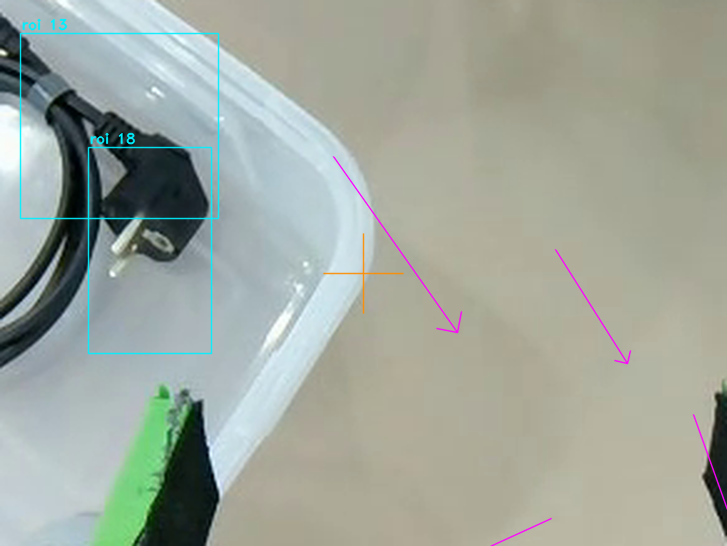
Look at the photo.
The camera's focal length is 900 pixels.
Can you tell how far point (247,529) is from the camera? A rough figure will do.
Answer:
Roughly 14 inches.
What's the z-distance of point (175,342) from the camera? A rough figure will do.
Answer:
Roughly 15 inches.
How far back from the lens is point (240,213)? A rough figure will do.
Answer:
Roughly 15 inches.
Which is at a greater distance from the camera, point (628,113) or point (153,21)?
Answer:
Point (628,113).
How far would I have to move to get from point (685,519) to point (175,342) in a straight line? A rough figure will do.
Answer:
Roughly 9 inches.
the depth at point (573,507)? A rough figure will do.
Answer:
Roughly 14 inches.
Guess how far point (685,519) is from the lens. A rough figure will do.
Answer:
Roughly 14 inches.
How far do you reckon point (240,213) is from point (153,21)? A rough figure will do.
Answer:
Roughly 4 inches.
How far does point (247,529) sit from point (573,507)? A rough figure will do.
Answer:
Roughly 5 inches.
